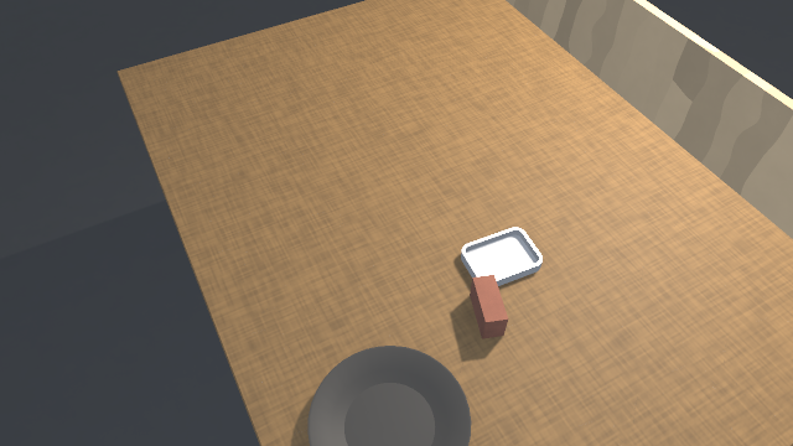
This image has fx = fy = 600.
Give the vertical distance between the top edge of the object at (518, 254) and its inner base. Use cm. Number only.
1
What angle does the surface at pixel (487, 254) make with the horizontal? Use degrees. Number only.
0
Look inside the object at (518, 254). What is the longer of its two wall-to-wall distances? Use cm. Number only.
10
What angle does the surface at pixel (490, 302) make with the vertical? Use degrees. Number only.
90
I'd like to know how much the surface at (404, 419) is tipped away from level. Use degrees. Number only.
0
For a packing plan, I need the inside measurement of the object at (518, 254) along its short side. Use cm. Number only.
7
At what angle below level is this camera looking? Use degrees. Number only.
51
